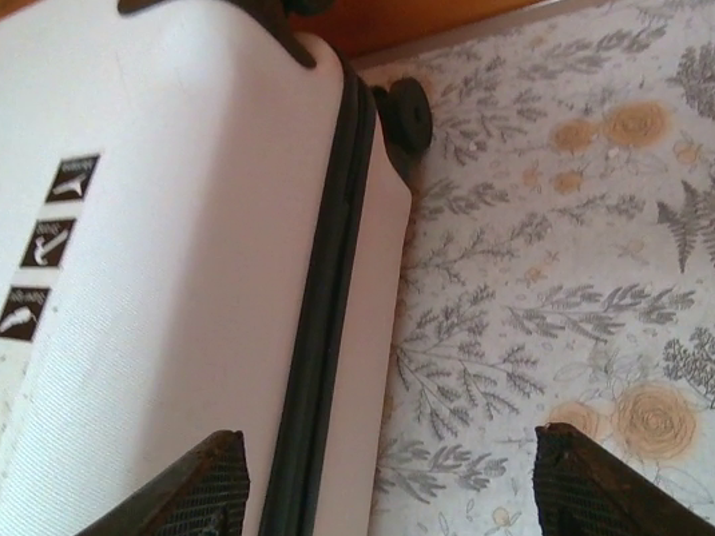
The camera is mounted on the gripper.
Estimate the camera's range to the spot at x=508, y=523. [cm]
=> Roughly 28.3 cm.
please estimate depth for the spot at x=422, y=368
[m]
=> Roughly 0.347 m from the viewpoint.
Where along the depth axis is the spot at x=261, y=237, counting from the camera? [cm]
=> Somewhere near 22.6 cm.
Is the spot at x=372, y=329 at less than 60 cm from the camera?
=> Yes.
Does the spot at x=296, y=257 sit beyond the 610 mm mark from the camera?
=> No.
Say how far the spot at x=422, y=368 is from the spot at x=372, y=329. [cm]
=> Approximately 5.4 cm.
